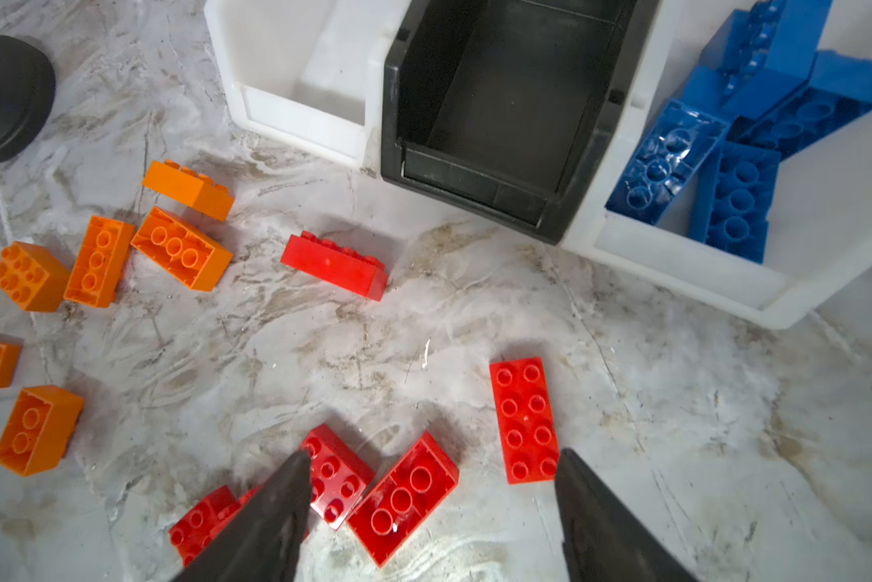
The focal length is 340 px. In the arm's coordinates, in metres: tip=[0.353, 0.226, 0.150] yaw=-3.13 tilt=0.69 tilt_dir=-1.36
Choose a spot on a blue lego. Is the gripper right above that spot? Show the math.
Blue lego: at (739, 171)
Where the gripper would land: (463, 401)
Gap right in the picture ≈ 0.170 m
Gap up in the picture ≈ 0.128 m
Picture right, in the arm's axes = (cos(yaw), sin(yaw)) = (cos(-3.13), sin(-3.13)) = (-1.000, -0.012)
Picture up, in the arm's axes = (-sin(yaw), cos(yaw)) = (0.012, -1.000)
Move = gap right × picture right + gap up × picture up = 0.170 × (-1.000, -0.012) + 0.128 × (0.012, -1.000) = (-0.168, -0.130) m
Goal = tip + move = (0.353, 0.226) + (-0.168, -0.130) = (0.185, 0.096) m
Length of the move = √((-0.168)² + (-0.130)²) = 0.212 m
Lined up (within 0.02 m)? 0.212 ≥ 0.02, so no
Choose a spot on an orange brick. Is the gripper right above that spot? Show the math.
Orange brick: at (196, 260)
Where the gripper would land: (463, 401)
Gap right in the picture ≈ -0.186 m
Gap up in the picture ≈ 0.090 m
Picture right, in the arm's axes = (cos(yaw), sin(yaw)) = (cos(-3.13), sin(-3.13)) = (-1.000, -0.012)
Picture up, in the arm's axes = (-sin(yaw), cos(yaw)) = (0.012, -1.000)
Move = gap right × picture right + gap up × picture up = -0.186 × (-1.000, -0.012) + 0.090 × (0.012, -1.000) = (0.187, -0.088) m
Goal = tip + move = (0.353, 0.226) + (0.187, -0.088) = (0.540, 0.138) m
Length of the move = √(0.187² + (-0.088)²) = 0.207 m
Lined up (within 0.02 m)? 0.207 ≥ 0.02, so no
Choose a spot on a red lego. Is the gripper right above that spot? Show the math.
Red lego: at (418, 483)
Where the gripper would land: (463, 401)
Gap right in the picture ≈ -0.026 m
Gap up in the picture ≈ -0.042 m
Picture right, in the arm's axes = (cos(yaw), sin(yaw)) = (cos(-3.13), sin(-3.13)) = (-1.000, -0.012)
Picture up, in the arm's axes = (-sin(yaw), cos(yaw)) = (0.012, -1.000)
Move = gap right × picture right + gap up × picture up = -0.026 × (-1.000, -0.012) + (-0.042) × (0.012, -1.000) = (0.025, 0.042) m
Goal = tip + move = (0.353, 0.226) + (0.025, 0.042) = (0.378, 0.268) m
Length of the move = √(0.025² + 0.042²) = 0.049 m
Lined up (within 0.02 m)? 0.049 ≥ 0.02, so no
